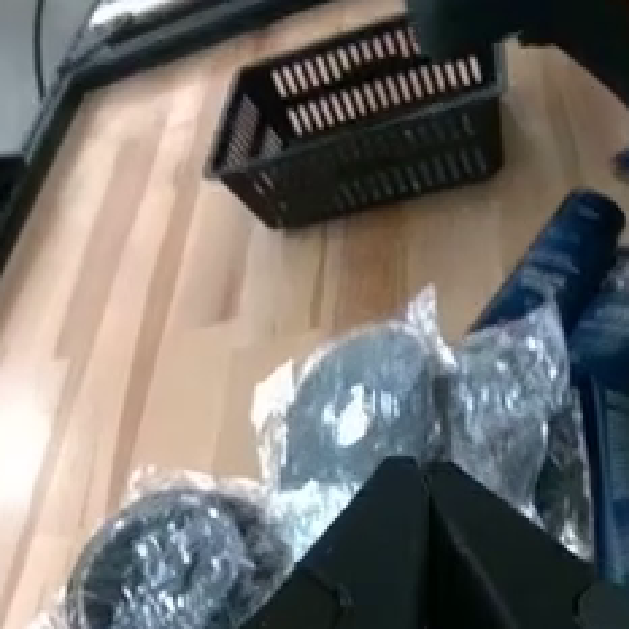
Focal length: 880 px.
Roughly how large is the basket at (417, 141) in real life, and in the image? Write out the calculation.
True size ≈ 16.5 cm
Edges: (208, 159), (503, 82)
Apparent size = sqrt((503 - 208)^2 + (159 - 82)^2) = 305 px
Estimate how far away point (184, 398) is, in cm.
41.8
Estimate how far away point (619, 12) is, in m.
0.274
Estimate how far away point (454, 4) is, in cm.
26.8
